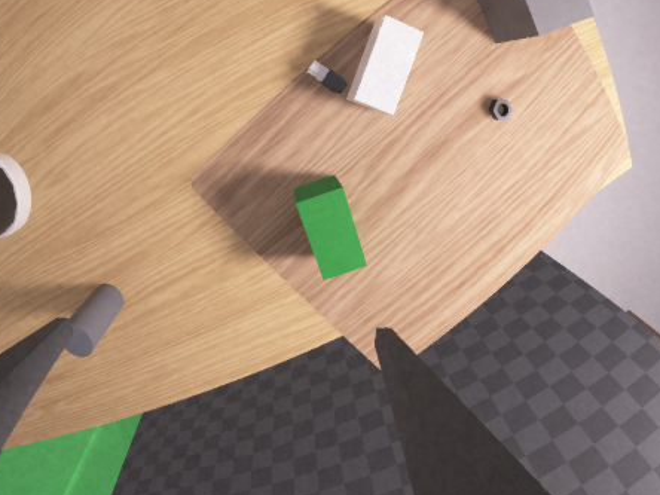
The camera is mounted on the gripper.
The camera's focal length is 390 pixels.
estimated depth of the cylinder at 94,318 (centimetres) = 30
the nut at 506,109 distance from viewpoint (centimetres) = 33
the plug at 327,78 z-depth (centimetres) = 30
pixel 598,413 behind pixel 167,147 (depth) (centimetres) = 11
